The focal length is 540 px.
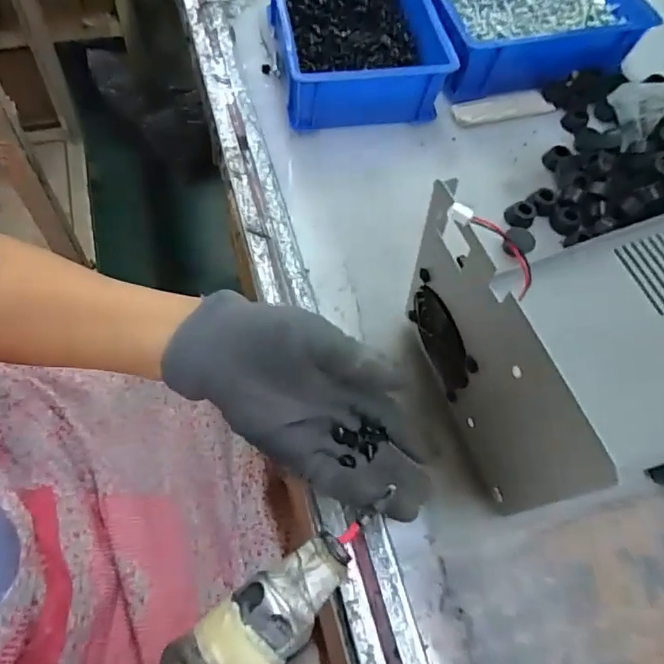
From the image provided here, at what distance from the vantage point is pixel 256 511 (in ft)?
1.52

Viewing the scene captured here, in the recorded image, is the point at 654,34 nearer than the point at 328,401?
No

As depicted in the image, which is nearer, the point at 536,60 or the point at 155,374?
the point at 155,374

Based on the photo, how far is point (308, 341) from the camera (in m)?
0.30

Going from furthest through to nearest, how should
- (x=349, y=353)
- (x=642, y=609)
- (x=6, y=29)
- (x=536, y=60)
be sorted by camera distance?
1. (x=6, y=29)
2. (x=536, y=60)
3. (x=642, y=609)
4. (x=349, y=353)

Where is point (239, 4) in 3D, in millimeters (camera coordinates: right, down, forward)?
(-107, -365, 572)

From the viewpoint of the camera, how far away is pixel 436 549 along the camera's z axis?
357 mm

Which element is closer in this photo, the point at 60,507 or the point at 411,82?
the point at 60,507

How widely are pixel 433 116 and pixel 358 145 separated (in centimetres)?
7.6

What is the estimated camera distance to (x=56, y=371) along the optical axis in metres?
0.44

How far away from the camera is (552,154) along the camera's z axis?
508 mm

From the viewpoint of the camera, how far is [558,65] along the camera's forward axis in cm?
53.1

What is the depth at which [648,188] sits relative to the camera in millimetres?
459

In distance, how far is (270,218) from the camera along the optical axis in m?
0.45

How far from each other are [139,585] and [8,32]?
4.214 ft

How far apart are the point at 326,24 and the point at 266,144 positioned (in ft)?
0.51

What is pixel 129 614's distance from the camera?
1.190 ft

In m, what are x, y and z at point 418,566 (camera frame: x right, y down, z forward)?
(0.051, 0.147, 0.351)

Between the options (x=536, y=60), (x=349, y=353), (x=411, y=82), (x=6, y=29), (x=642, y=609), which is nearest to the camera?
(x=349, y=353)

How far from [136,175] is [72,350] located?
1.19 m

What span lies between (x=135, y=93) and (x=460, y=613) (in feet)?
4.39

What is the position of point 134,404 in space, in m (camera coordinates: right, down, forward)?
(-0.174, 0.062, 0.452)

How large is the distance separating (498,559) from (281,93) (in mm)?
440
